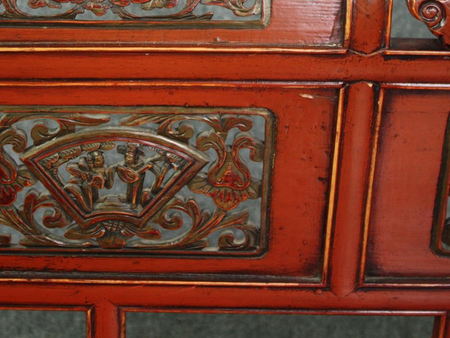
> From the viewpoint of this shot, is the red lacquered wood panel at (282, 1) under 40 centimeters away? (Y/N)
N
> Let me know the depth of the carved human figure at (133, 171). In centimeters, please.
The image puts the carved human figure at (133, 171) at a depth of 93.1 centimeters.
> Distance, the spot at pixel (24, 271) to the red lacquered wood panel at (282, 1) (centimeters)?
The estimated distance from the red lacquered wood panel at (282, 1) to the spot at pixel (24, 271) is 33.5 centimeters.
